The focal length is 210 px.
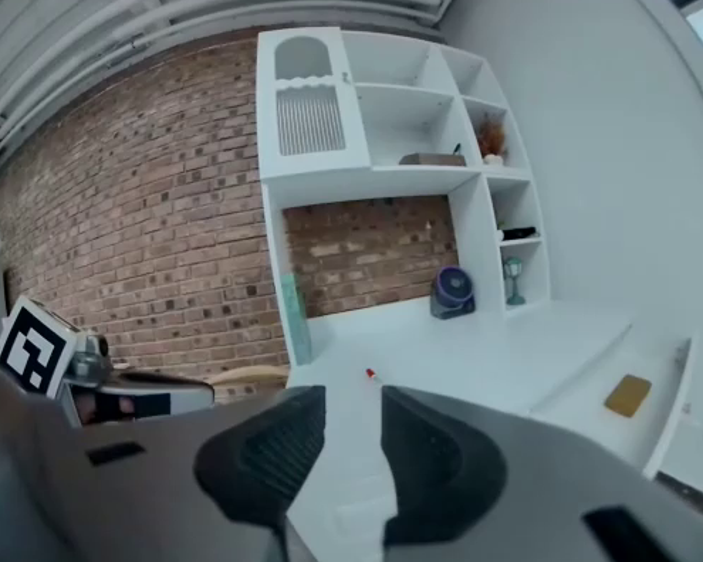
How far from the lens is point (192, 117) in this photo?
720 mm

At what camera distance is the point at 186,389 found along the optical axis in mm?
153

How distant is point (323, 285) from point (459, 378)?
0.61 m

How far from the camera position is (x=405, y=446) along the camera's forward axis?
80 mm

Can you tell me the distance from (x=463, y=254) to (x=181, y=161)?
1297mm

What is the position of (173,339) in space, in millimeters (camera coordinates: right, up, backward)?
(-763, -256, -750)

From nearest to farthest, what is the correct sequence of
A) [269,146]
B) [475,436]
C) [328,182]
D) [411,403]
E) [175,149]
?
1. [475,436]
2. [411,403]
3. [269,146]
4. [328,182]
5. [175,149]

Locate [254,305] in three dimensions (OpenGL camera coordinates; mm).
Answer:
(-387, -100, -812)

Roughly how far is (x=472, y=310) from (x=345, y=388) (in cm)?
61.6

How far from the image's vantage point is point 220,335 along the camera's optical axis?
2.591ft

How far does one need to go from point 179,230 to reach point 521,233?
1.39m

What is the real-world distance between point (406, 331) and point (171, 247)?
1.00 metres

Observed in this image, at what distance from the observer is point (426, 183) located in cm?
70.5

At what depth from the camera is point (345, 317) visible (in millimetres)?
795

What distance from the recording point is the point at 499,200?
0.83 m

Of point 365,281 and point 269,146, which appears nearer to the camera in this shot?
point 269,146

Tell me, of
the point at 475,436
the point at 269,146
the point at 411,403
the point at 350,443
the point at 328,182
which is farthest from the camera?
the point at 328,182

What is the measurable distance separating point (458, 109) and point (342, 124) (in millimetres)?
464

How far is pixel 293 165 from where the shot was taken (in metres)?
0.51

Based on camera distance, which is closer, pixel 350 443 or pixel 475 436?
pixel 475 436

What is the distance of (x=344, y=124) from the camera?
52.9cm

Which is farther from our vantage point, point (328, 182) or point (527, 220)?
point (527, 220)

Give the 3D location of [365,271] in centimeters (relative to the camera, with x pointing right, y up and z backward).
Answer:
(5.9, 3.8, -88.4)
